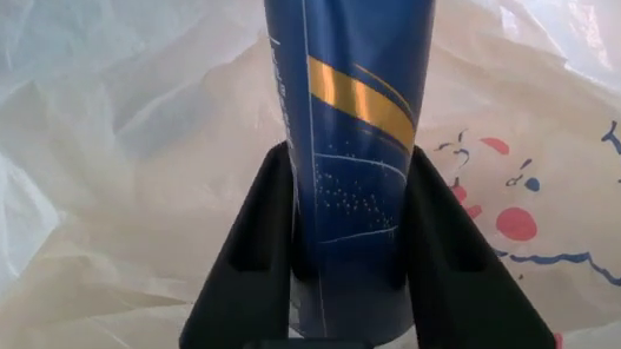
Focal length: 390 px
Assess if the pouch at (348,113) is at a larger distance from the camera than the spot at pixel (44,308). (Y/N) N
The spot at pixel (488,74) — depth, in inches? 6.9 inches.
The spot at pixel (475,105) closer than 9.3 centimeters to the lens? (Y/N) N
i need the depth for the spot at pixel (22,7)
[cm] Close to 9.7 centimeters.
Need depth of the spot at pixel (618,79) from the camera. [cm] Looks like 14.8 centimeters.
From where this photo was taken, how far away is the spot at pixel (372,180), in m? It's 0.079 meters away.
